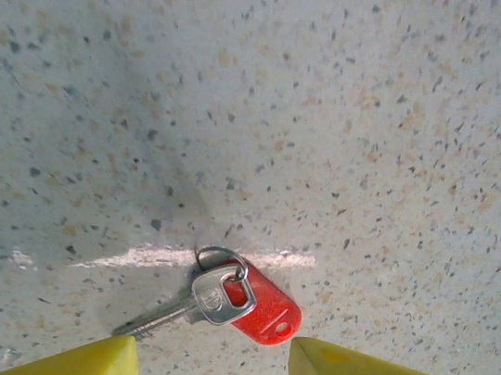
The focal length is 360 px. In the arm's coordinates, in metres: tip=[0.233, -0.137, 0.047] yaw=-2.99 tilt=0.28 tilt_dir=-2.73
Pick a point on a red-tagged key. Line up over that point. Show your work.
Red-tagged key: pixel (273, 323)
Where the gripper would land: (185, 279)
Error right in the image ~ 0.035 m
Error up in the image ~ -0.026 m
Image right, in the arm's axes = (cos(yaw), sin(yaw)) = (cos(-2.99), sin(-2.99)) = (-0.989, -0.151)
Image up, in the arm's axes = (-sin(yaw), cos(yaw)) = (0.151, -0.989)
Move = error right * image right + error up * image up = 0.035 * (-0.989, -0.151) + (-0.026) * (0.151, -0.989) = (-0.039, 0.020) m
Goal = tip + move = (0.233, -0.137) + (-0.039, 0.020) = (0.194, -0.117) m
Distance to move = sqrt((-0.039)**2 + 0.020**2) = 0.044 m
Lined up already (within 0.02 m)? 0.044 >= 0.02, so no
